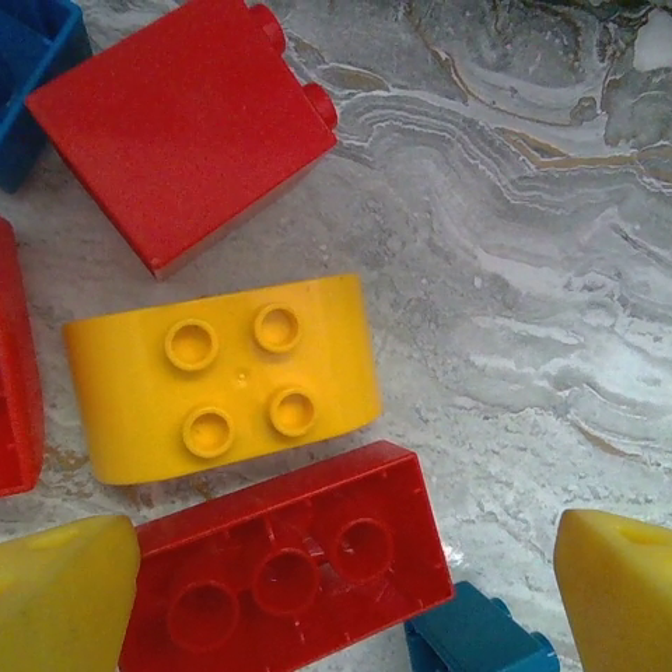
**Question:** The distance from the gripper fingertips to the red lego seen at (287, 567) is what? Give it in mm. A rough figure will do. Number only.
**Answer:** 19

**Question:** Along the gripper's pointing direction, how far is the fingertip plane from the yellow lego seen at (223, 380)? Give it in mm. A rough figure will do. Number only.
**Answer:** 20

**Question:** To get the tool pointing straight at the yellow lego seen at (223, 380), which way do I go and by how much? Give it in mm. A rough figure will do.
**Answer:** left: 22; up: 20

